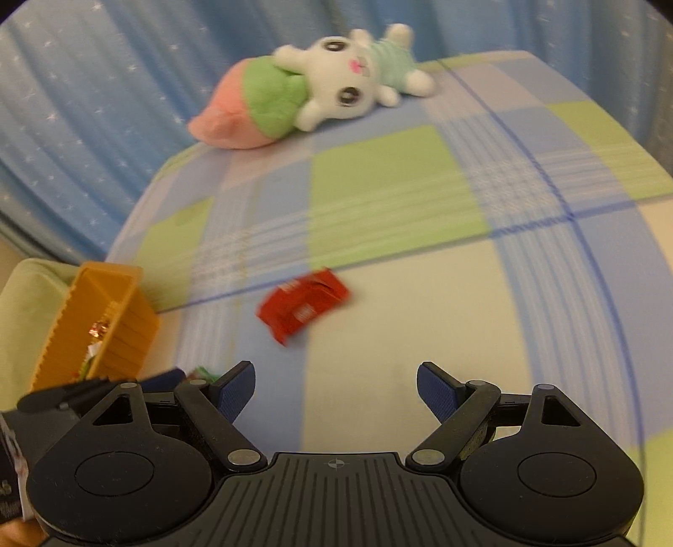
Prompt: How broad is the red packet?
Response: ~3.4 centimetres

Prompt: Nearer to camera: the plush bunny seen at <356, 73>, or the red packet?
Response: the red packet

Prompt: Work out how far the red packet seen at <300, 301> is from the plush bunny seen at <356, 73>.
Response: ~29.6 centimetres

